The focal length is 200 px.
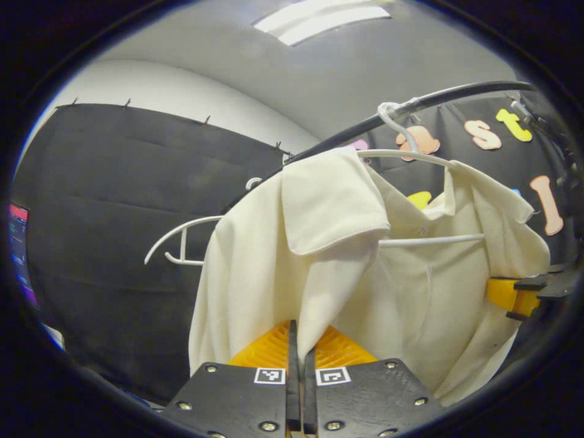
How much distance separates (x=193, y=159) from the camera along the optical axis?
939 millimetres

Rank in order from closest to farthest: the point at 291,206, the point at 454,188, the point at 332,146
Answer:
the point at 291,206, the point at 454,188, the point at 332,146

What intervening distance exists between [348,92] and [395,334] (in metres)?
2.726

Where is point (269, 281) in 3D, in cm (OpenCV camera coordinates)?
(-1.5, 4.6, 12.0)

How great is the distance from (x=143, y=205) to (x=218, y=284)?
32.35 inches

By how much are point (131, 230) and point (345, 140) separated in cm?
84.7

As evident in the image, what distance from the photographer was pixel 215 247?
14.4cm

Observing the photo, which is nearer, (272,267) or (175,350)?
(272,267)

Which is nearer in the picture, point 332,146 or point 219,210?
point 332,146

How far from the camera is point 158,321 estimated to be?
539mm

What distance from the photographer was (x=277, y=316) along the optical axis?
11.9 centimetres

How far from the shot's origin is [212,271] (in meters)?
0.137

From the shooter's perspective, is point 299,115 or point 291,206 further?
point 299,115

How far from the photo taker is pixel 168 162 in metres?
0.829

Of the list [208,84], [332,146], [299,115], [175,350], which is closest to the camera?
[332,146]

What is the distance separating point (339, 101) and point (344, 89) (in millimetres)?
242

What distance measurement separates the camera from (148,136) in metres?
0.774

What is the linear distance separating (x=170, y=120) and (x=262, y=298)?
134.5 cm

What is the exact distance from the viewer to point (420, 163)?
0.754m

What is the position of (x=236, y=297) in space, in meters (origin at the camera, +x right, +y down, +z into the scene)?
(-0.037, 0.059, 0.117)

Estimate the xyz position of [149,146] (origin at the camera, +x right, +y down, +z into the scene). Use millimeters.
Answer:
(-772, -448, 768)

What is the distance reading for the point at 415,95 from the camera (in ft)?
5.480

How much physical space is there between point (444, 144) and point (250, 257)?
1.062m
